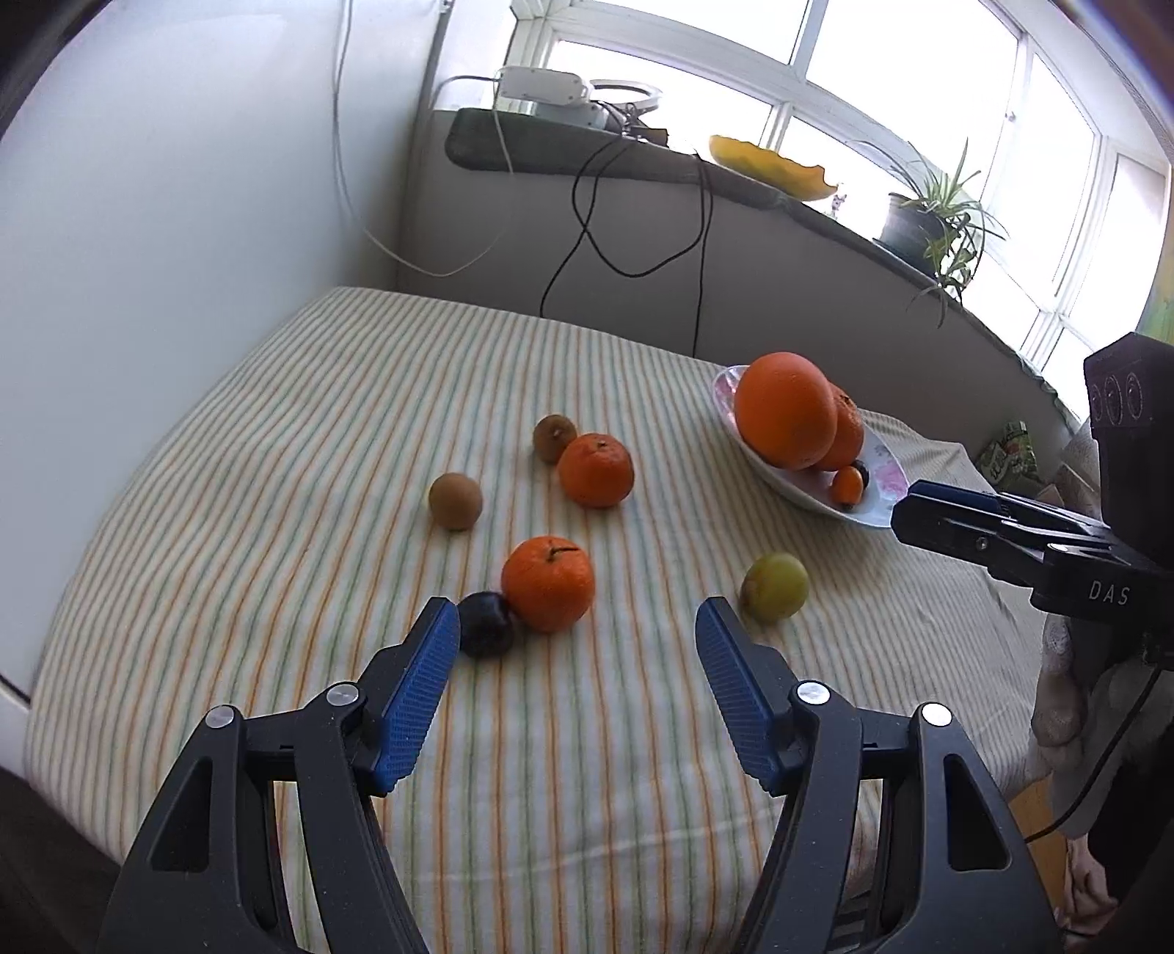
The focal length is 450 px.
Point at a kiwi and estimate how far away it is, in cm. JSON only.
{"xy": [456, 501], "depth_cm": 19.4}
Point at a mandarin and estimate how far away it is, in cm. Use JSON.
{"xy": [549, 584], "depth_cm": 16.2}
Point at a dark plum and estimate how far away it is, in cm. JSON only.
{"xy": [486, 624], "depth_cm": 15.5}
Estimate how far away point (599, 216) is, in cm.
48.4
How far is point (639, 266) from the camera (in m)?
0.529
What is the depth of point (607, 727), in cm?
14.8
